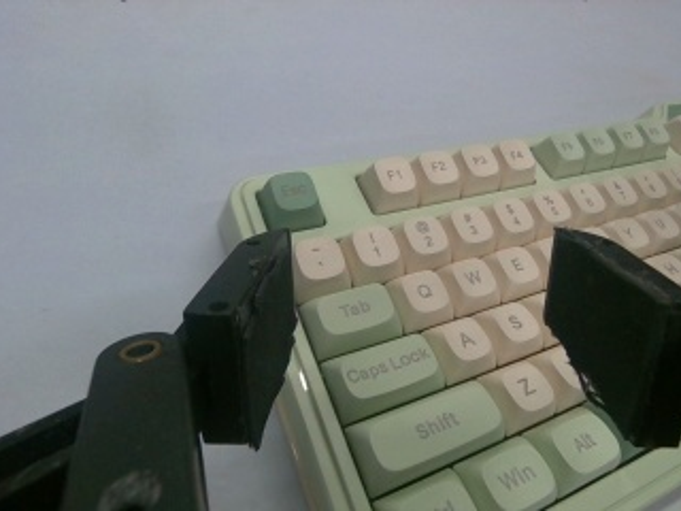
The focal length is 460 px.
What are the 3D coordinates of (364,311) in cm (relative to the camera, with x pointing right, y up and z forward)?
(0.7, -1.6, 13.3)

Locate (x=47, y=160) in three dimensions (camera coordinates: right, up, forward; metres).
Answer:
(-0.123, 0.040, 0.202)

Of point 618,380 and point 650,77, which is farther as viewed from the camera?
point 650,77

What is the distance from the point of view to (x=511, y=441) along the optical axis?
4.71 inches

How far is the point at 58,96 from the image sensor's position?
0.753 ft

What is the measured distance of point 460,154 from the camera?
17.6 cm

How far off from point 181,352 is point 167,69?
0.23m

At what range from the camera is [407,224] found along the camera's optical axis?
0.500ft

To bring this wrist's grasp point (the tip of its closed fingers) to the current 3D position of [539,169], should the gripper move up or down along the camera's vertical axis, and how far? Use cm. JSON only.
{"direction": "up", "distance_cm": 4.4}

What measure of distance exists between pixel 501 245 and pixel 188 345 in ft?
0.40

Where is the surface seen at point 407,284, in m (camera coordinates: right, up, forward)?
(0.021, -0.009, 0.141)

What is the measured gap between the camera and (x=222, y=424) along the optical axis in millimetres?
74

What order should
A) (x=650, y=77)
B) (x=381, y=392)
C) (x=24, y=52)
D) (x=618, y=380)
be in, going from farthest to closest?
(x=650, y=77), (x=24, y=52), (x=381, y=392), (x=618, y=380)

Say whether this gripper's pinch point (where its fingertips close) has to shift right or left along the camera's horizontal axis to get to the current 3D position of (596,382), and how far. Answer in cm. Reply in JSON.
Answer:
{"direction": "right", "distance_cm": 2.8}

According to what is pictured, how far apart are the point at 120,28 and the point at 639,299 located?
306mm

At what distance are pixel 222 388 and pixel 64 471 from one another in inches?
0.86

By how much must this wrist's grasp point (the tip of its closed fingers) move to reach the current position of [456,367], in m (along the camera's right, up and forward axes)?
(0.014, -0.025, 0.016)

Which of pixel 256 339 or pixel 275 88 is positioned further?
pixel 275 88

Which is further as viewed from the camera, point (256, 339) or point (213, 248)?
point (213, 248)

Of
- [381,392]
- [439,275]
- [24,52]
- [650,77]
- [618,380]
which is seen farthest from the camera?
[650,77]

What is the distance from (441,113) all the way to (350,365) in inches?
7.42

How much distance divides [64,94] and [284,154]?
0.364ft

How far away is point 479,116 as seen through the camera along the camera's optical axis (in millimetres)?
269

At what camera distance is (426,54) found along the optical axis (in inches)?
12.13

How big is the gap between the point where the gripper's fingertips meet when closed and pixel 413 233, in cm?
4.2

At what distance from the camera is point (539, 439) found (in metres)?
0.12

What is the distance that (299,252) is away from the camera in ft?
0.46
